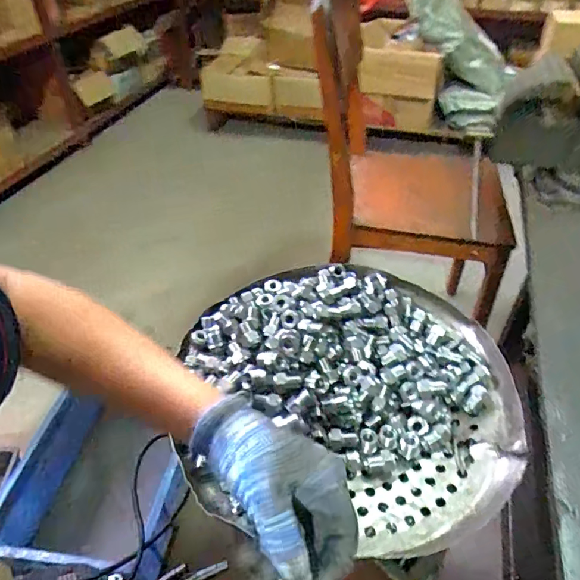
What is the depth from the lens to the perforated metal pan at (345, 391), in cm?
53.6
